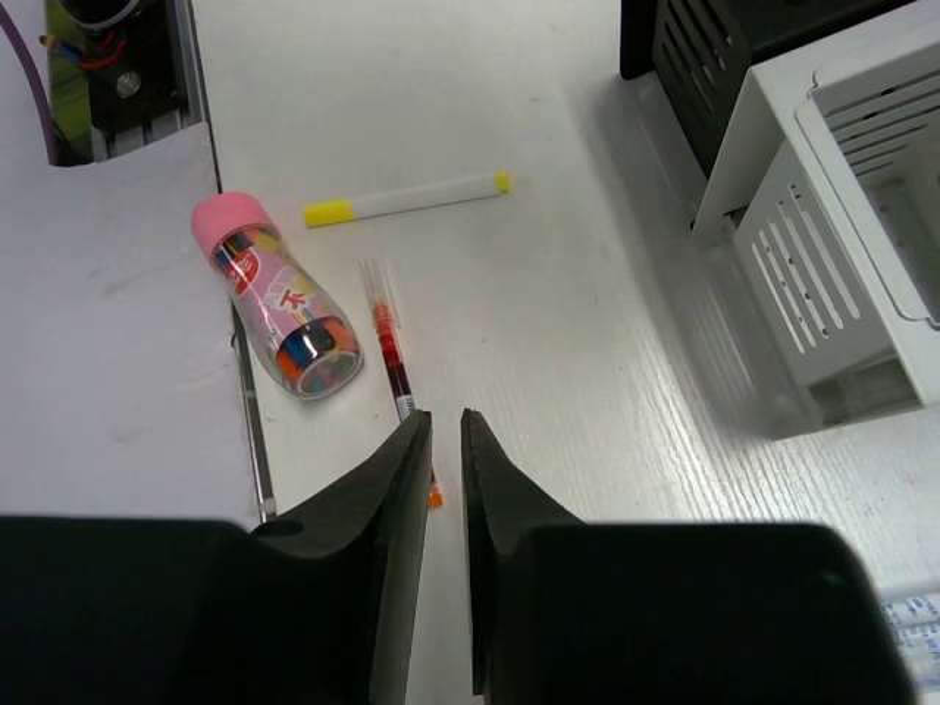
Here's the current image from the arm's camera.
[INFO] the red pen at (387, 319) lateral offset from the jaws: Left 0.040 meters.
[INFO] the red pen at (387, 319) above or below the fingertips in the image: Above.
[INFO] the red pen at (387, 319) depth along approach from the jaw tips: 0.134 meters.
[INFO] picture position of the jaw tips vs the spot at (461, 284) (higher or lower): Lower.
